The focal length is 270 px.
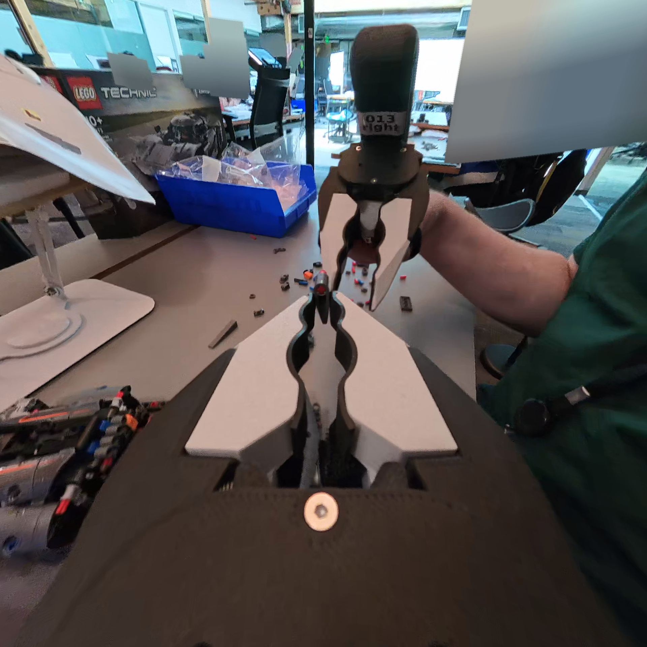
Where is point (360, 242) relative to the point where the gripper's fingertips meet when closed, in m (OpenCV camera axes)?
(0.038, -0.070, 0.135)

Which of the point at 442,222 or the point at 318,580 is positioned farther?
the point at 442,222

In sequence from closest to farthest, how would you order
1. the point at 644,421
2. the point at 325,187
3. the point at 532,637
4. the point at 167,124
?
the point at 532,637 → the point at 644,421 → the point at 325,187 → the point at 167,124

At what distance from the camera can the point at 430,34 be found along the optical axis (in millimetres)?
4769

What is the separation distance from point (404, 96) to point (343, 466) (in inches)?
11.47

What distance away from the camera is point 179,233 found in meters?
0.594

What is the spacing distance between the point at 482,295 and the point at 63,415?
1.440 feet

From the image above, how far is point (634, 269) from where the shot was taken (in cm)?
21.7

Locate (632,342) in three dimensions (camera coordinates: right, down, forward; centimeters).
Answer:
(22.2, 1.4, 19.5)

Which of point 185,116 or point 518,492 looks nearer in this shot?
point 518,492

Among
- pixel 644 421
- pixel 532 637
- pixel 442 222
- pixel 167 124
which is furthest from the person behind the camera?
pixel 167 124

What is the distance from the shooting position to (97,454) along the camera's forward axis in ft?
0.608

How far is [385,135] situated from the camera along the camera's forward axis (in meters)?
0.245

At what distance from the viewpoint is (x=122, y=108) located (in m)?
0.489

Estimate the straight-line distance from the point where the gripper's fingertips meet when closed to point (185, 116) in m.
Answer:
0.715

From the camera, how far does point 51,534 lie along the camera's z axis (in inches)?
6.59

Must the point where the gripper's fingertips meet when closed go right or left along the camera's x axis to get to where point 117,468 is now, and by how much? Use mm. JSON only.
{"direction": "left", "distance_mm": 46}

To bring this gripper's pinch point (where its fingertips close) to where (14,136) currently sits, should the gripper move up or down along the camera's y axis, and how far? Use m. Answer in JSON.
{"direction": "up", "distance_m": 0.158}

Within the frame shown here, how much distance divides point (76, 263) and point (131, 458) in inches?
23.67

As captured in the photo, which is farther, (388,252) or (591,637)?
(388,252)

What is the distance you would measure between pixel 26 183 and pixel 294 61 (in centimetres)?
365.8

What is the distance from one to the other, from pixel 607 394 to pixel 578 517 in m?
0.088

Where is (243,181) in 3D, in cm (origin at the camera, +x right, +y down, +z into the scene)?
(-15.7, -27.8, 53.2)

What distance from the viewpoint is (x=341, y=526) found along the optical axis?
0.047 m

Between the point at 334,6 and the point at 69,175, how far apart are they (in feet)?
23.335

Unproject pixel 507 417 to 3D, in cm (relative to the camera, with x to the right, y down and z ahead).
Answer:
(19.3, 9.8, 28.4)

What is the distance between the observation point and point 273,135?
7.867 ft
